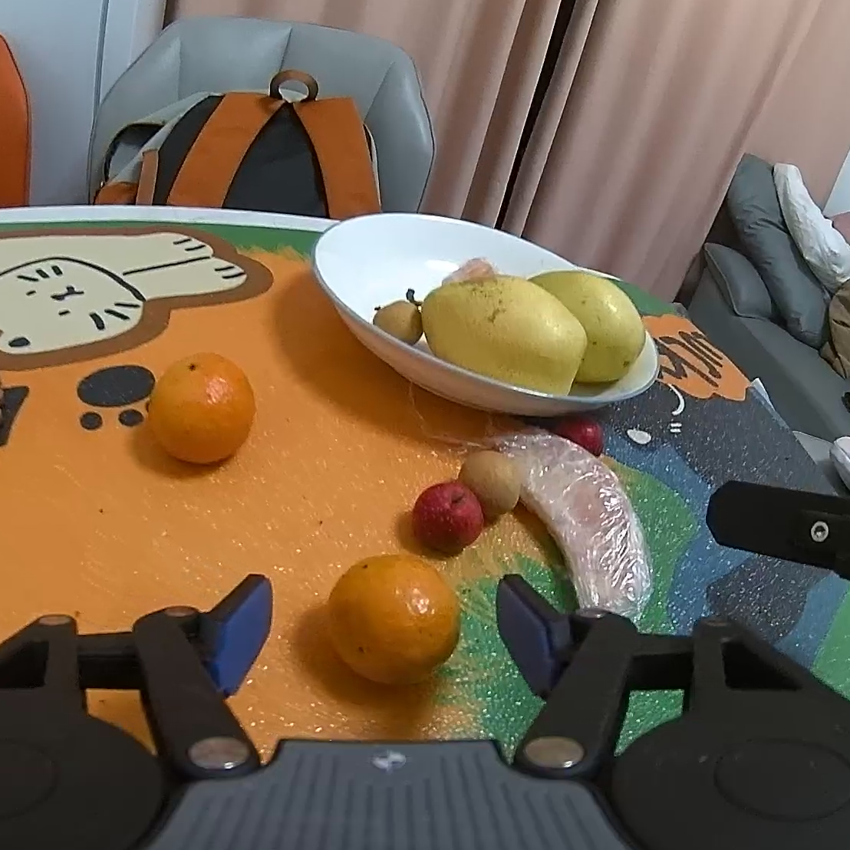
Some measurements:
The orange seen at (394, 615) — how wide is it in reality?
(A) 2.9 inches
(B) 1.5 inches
(B)
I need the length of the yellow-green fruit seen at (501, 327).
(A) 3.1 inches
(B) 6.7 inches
(A)
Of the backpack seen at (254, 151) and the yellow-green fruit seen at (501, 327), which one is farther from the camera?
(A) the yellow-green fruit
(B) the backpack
(B)
